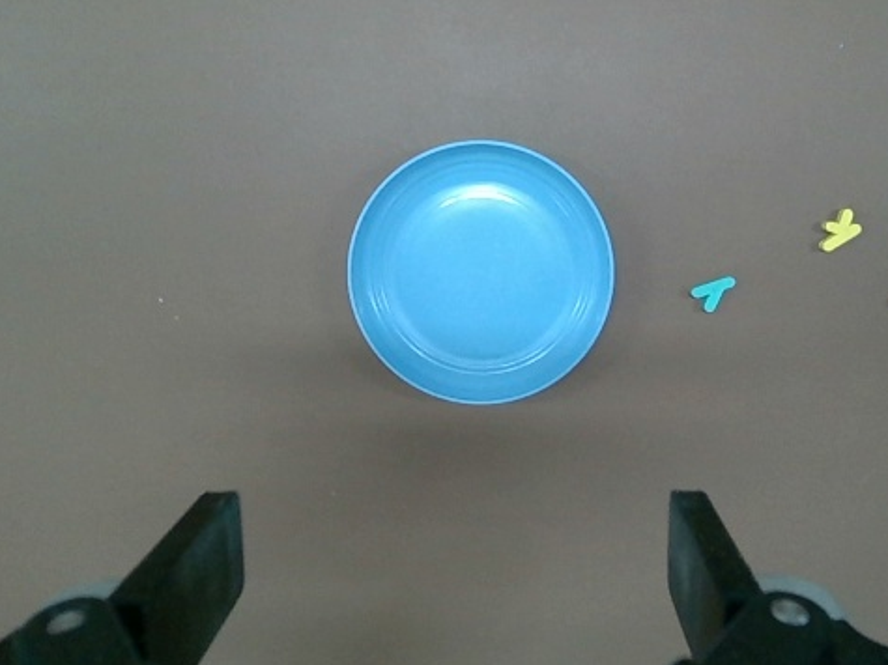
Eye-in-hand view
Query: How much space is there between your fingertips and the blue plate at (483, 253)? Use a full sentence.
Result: Measured at the fingertips, my distance to the blue plate at (483, 253) is 39.4 cm.
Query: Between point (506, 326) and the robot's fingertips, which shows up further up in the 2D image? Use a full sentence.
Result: In the 2D image, point (506, 326) appears further up.
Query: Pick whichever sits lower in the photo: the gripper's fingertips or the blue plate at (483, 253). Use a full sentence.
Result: In the photo, the gripper's fingertips appear lower than the blue plate at (483, 253).
